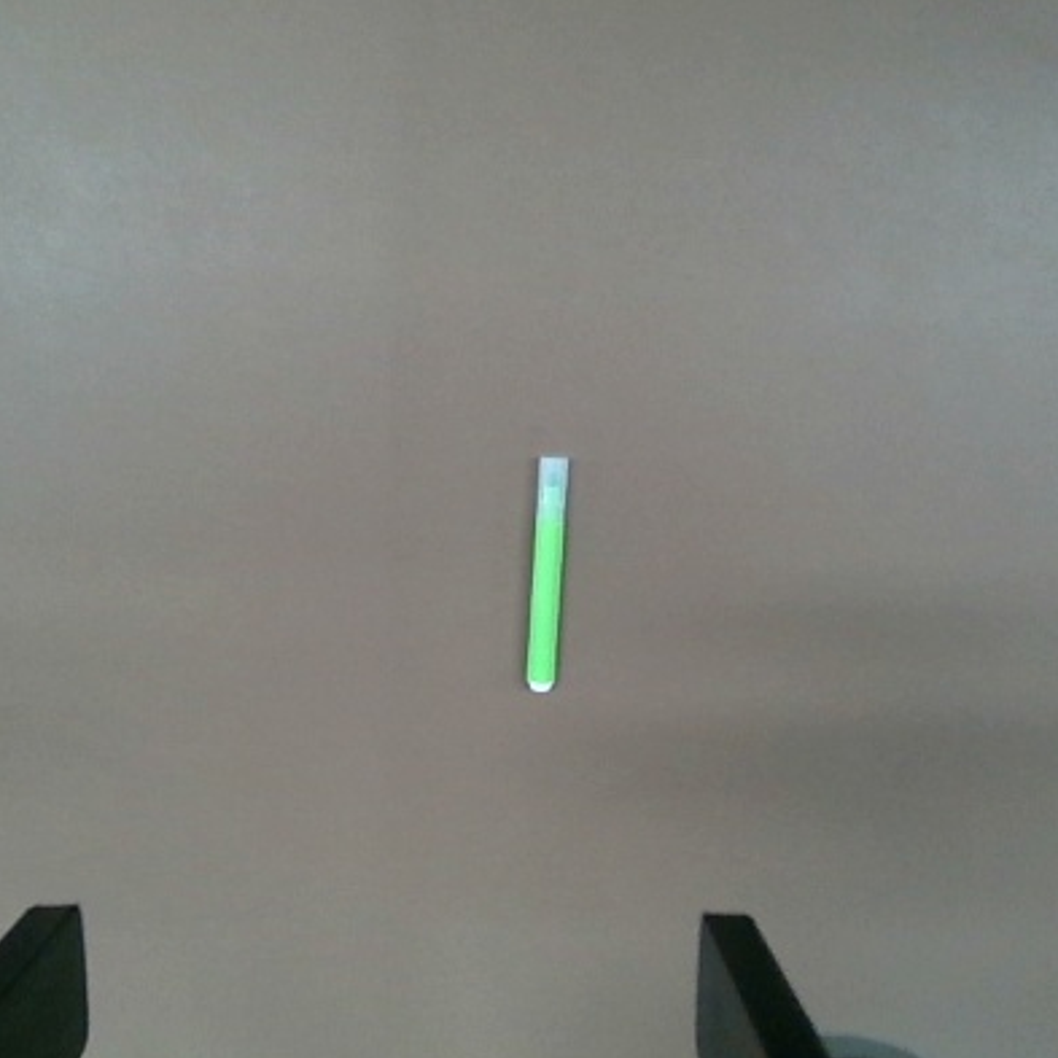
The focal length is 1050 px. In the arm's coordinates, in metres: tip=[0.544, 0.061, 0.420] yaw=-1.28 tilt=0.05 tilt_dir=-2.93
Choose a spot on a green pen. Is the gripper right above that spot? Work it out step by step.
Green pen: at (553, 469)
Spot straight below the gripper: (448, 538)
Error right in the picture: about 0.057 m
Error up in the picture: about 0.038 m
Picture right, in the arm's axes = (cos(yaw), sin(yaw)) = (cos(-1.28), sin(-1.28)) = (0.287, -0.958)
Picture up, in the arm's axes = (-sin(yaw), cos(yaw)) = (0.958, 0.287)
Move = error right * picture right + error up * picture up = 0.057 * (0.287, -0.958) + 0.038 * (0.958, 0.287) = (0.053, -0.044) m
Goal = tip + move = (0.544, 0.061) + (0.053, -0.044) = (0.597, 0.017) m
Distance to move = sqrt(0.053^2 + (-0.044)^2) = 0.069 m
Lined up (within 0.02 m)? 0.069 >= 0.02, so no
